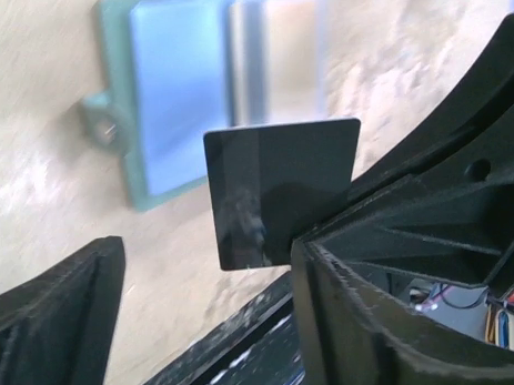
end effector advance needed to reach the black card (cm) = 3.4
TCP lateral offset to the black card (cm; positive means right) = 2.4
